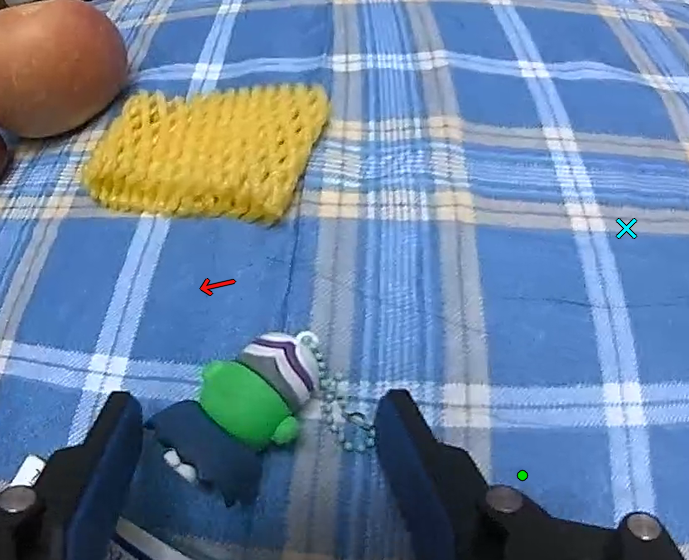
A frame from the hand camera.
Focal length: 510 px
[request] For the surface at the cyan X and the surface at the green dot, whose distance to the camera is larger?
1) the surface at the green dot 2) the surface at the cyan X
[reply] 2
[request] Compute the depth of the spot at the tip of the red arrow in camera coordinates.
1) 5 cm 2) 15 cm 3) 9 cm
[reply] 2
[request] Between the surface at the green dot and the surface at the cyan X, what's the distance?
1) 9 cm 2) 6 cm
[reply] 1
